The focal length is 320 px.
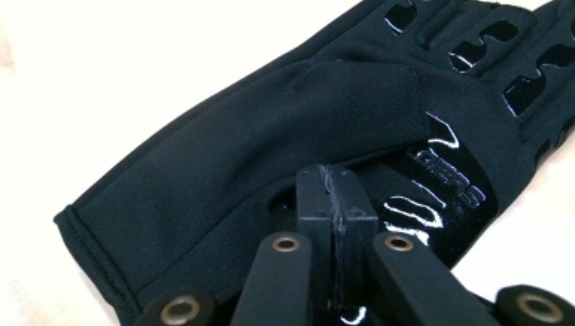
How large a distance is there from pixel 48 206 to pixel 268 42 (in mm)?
114

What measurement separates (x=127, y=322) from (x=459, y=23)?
173 mm

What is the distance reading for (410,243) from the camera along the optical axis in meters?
0.068

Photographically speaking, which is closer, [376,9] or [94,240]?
[94,240]

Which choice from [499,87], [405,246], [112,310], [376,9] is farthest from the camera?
[376,9]

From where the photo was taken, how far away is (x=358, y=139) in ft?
0.359

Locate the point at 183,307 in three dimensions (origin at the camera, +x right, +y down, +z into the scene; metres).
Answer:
(-0.018, 0.025, 0.056)

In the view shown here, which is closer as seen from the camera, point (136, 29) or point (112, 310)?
point (112, 310)

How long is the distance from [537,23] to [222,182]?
0.495ft

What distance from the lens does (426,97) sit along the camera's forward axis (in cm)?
12.1

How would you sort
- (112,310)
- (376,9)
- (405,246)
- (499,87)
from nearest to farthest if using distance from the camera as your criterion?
(405,246) → (112,310) → (499,87) → (376,9)

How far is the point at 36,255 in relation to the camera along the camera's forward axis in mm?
110

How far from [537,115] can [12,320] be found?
0.618 feet

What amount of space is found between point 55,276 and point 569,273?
168 millimetres

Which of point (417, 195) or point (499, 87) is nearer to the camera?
point (417, 195)

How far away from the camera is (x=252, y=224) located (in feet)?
0.315

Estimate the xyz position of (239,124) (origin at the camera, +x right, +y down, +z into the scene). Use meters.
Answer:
(-0.016, -0.013, 0.112)

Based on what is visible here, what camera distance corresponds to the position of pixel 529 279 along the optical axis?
0.106 metres

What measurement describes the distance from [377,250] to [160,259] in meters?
0.061

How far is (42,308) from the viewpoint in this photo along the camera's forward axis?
108mm

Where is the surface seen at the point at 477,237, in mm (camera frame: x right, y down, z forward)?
(59, 23, 98)

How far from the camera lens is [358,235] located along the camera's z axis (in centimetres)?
7.3

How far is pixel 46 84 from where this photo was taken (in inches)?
5.86
